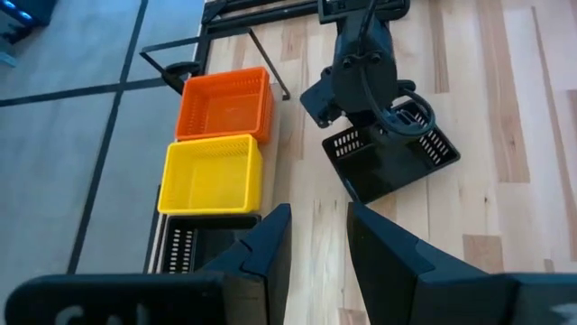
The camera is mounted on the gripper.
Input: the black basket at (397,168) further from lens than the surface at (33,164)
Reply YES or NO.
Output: NO
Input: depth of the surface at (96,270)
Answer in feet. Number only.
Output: 5.6
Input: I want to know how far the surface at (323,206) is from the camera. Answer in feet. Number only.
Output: 1.6
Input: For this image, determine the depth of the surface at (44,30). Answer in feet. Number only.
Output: 8.9
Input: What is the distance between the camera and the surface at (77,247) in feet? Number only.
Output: 5.9
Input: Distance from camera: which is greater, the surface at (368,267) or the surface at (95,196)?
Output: surface at (95,196)
